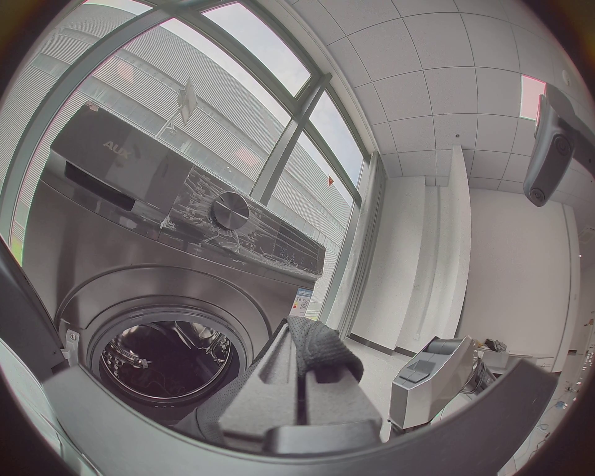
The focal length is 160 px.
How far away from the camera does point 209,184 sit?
0.715 feet

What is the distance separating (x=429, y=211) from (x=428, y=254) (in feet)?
2.463

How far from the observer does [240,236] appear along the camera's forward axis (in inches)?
10.05

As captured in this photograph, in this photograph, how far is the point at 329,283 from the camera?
202.5 cm

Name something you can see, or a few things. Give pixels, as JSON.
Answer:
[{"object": "cloth", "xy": [322, 345]}]

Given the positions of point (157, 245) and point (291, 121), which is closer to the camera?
point (157, 245)

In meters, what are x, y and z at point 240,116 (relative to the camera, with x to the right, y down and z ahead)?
(-0.416, -0.871, 0.955)

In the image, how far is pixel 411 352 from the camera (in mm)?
1703

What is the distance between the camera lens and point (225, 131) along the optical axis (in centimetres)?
91.1

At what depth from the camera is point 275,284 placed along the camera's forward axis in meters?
0.327

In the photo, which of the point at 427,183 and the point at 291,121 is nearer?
the point at 291,121

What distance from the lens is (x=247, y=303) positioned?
28.8 centimetres

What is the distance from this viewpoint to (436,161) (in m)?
1.860

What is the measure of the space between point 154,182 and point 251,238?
17.1 centimetres

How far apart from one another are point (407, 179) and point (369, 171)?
0.890 m

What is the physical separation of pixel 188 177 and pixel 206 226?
77 millimetres

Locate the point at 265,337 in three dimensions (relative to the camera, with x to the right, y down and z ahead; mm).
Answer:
(-75, 228, 328)

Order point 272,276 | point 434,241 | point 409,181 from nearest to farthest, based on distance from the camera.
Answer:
point 272,276 → point 434,241 → point 409,181
